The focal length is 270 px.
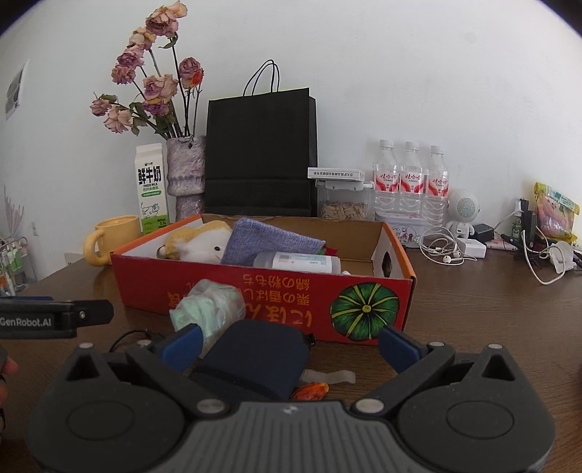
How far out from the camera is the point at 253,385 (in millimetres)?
148

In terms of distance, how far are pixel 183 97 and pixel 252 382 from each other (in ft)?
2.015

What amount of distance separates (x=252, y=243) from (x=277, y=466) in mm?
233

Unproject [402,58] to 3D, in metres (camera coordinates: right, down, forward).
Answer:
(0.281, -0.515, 0.493)

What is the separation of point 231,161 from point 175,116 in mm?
194

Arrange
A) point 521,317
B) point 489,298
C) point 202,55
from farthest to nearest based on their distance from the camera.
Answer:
point 202,55, point 489,298, point 521,317

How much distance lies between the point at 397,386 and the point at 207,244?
0.277 meters

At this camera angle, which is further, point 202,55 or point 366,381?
point 202,55

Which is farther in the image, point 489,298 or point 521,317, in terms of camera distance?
point 489,298

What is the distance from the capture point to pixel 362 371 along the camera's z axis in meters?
0.206

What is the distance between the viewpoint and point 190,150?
22.81 inches

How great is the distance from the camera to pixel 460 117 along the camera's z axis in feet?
1.673

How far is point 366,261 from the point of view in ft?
1.437

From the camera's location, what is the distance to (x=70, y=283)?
13.96 inches

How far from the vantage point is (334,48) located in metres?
0.523

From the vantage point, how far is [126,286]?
0.282 metres

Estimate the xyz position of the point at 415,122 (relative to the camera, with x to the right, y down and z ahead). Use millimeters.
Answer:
(303, -345, 548)

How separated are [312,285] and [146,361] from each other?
16.6 centimetres

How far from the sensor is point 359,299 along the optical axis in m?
0.221

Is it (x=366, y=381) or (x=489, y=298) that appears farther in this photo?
(x=489, y=298)

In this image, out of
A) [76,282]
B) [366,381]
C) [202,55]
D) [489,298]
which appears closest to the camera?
[366,381]

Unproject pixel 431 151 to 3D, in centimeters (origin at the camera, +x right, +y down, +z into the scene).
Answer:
(33.4, -26.4, 54.3)

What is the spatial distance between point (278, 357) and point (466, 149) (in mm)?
677
